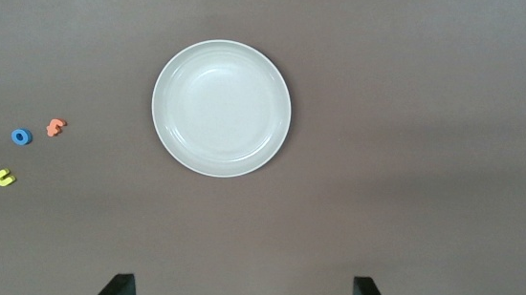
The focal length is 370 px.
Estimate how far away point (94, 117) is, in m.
0.560
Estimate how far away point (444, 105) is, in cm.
54.5
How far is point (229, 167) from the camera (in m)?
0.563
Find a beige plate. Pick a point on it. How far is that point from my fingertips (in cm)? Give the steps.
Where the fingertips would meet: pixel (247, 284), depth ≈ 16.4 cm
Beige plate: pixel (223, 107), depth ≈ 54.6 cm
Ahead = object depth − fingertip depth = 54.6 − 16.4 = 38.2 cm
Right of the fingertips ≈ -6.1 cm
Down from the fingertips ≈ -12.3 cm
Straight-line distance = √(ahead² + right² + down²) = √(38.2² + (-6.1)² + (-12.3)²) = 40.6 cm
